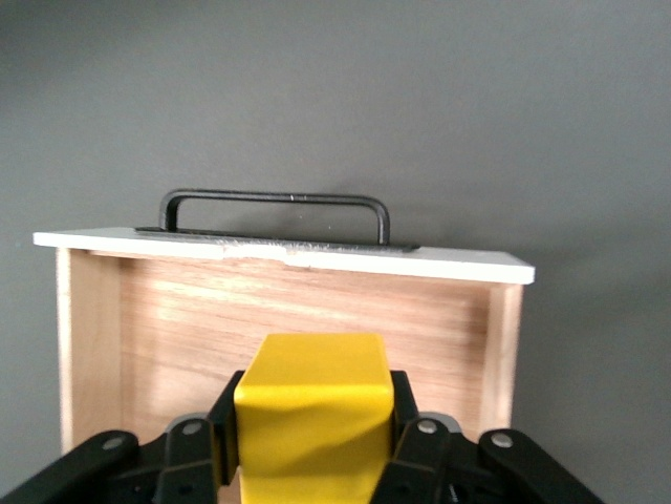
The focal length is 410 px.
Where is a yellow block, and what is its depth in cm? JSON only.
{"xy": [316, 393], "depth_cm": 12.2}
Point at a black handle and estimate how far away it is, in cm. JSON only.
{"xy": [171, 202], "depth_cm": 28.6}
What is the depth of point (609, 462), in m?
0.401
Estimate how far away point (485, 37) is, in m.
0.351
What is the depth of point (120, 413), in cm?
34.8
